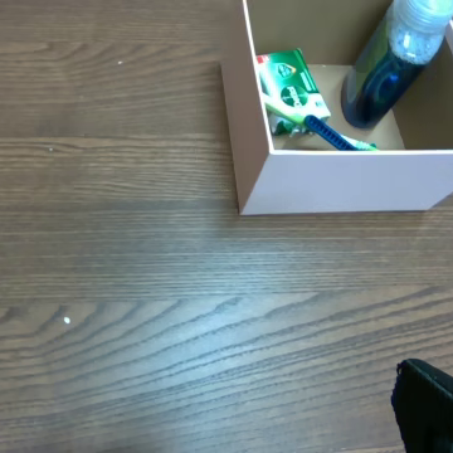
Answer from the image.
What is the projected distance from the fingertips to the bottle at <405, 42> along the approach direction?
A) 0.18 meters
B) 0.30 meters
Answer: B)
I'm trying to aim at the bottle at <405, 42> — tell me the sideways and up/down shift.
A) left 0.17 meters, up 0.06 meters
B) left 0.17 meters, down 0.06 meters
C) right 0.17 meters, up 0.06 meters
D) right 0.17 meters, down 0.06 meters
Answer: C)
